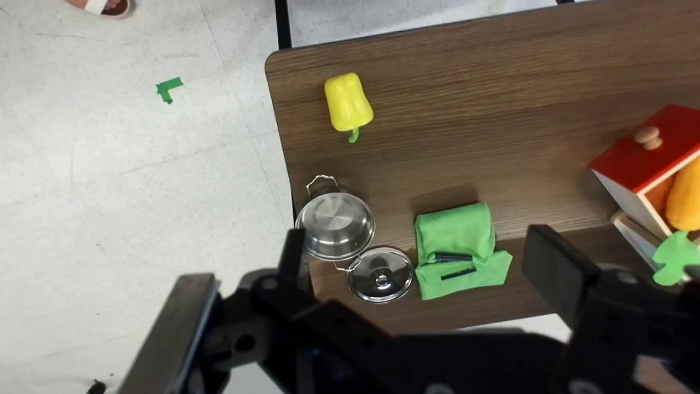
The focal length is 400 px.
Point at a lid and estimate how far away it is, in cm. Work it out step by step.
Pixel: (377, 291)
Edge pixels: (348, 286), (412, 263)
Size in pixels = √((412 − 348)² + (286 − 263)²) = 68 px
Physical size ≈ 10.0 cm
Depth = focal length × physical size ÷ size in pixels = 400 × 10.0 ÷ 68 = 58.8 cm
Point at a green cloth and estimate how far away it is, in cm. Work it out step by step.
Pixel: (454, 232)
Edge pixels: (418, 258), (495, 242)
Size in pixels = √((495 − 418)² + (258 − 242)²) = 79 px
Physical size ≈ 10.9 cm
Depth = focal length × physical size ÷ size in pixels = 400 × 10.9 ÷ 79 = 55.2 cm
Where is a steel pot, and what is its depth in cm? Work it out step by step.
Pixel: (335, 224)
Edge pixels: (306, 203), (364, 249)
Size in pixels = √((364 − 306)² + (249 − 203)²) = 74 px
Physical size ≈ 10.1 cm
Depth = focal length × physical size ÷ size in pixels = 400 × 10.1 ÷ 74 = 54.6 cm
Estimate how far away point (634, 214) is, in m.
0.505
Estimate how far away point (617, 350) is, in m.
0.078
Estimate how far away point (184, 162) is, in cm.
127.6
